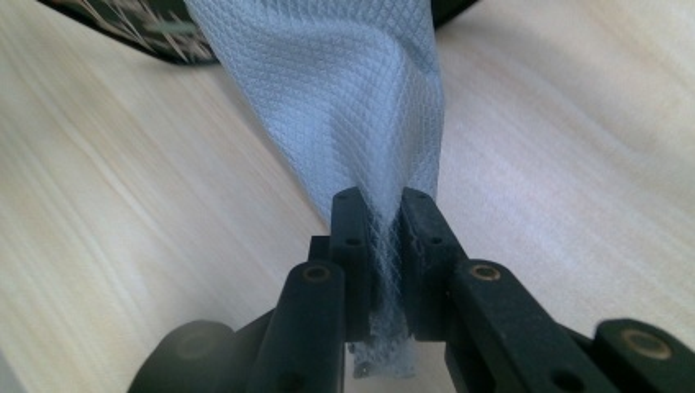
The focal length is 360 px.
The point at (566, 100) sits 13 centimetres from the camera.
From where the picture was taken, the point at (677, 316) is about 11 centimetres away.
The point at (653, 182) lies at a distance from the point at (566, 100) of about 4 centimetres.
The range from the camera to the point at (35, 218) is 16 centimetres.
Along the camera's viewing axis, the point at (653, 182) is 12 centimetres out.
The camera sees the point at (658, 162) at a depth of 12 centimetres.
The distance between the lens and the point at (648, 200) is 12 centimetres.
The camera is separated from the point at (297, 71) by 11 centimetres.
